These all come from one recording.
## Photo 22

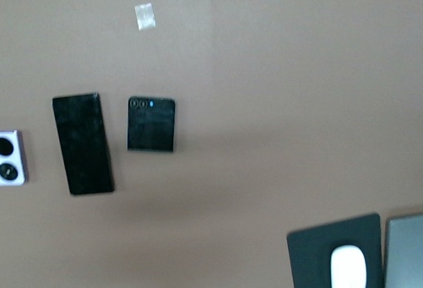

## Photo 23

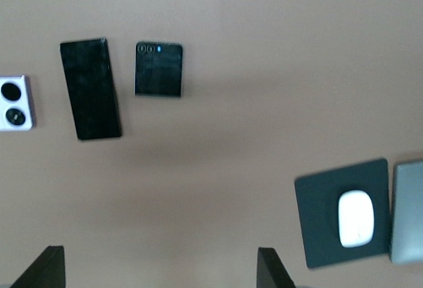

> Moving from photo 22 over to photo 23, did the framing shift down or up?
down
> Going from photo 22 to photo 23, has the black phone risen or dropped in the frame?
risen
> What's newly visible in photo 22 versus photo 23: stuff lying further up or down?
up
